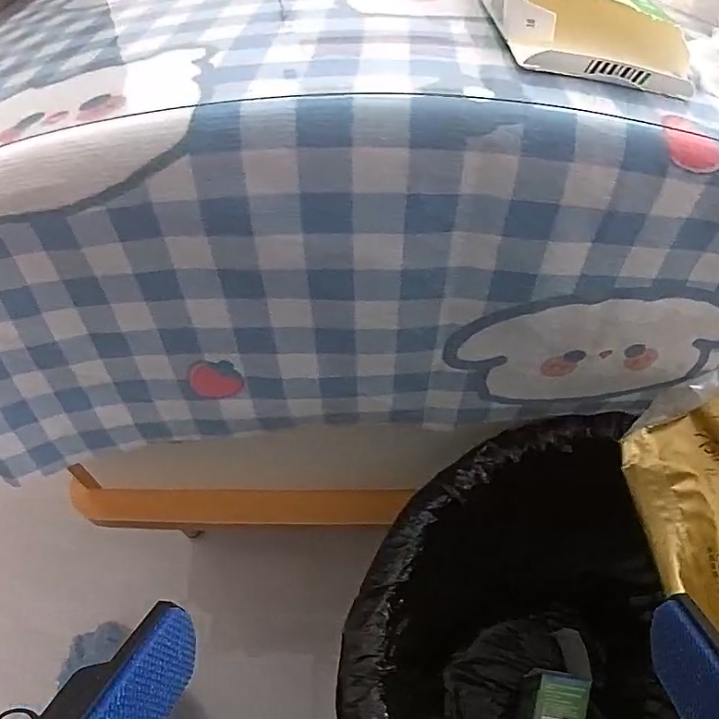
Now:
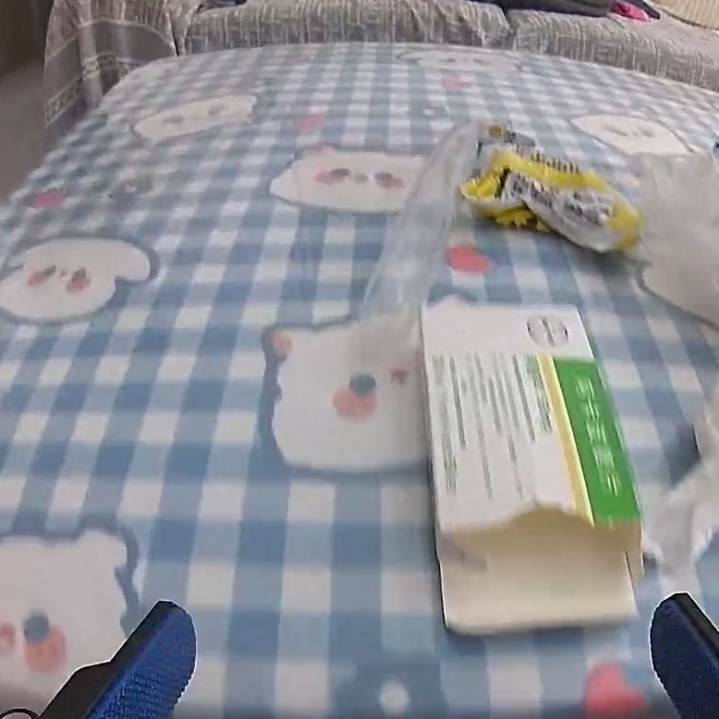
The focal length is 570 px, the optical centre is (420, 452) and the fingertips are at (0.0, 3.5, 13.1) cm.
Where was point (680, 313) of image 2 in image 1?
[690, 15]
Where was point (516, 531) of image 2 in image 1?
[576, 5]
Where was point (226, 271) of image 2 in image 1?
out of view
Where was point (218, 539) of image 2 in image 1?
[298, 36]
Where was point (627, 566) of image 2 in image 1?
[679, 54]
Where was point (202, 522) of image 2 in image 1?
[283, 33]
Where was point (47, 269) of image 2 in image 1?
out of view
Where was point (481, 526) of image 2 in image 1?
out of view
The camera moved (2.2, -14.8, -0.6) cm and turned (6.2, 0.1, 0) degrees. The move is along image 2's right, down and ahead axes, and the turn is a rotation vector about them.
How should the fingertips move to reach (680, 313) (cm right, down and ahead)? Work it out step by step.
Same point in image 1: (690, 15)
Lens distortion: too large to triangulate
Depth ≈ 24.8 cm
Right of the camera ≈ 12.5 cm
Down from the camera ≈ -6.7 cm
From the fingertips = (right, down, depth) - fingertips = (12.5, -6.7, 24.8) - (0.0, 3.5, 13.1) = (12.5, -10.2, 11.7) cm
Between the fingers? no
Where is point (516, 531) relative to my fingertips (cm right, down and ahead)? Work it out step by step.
Same point in image 1: (576, 5)
Lens distortion: too large to triangulate
Depth ≈ 15.4 cm
Right of the camera = (x - centre x) × depth / focal length = (516 - 420) × 15.4 / 570 = 2.6 cm
Down from the camera = (y - centre y) × depth / focal length = (531 - 452) × 15.4 / 570 = 2.1 cm
From the fingertips = (right, down, depth) - fingertips = (2.6, 2.1, 15.4) - (0.0, 3.5, 13.1) = (2.6, -1.4, 2.3) cm
Between the fingers? no
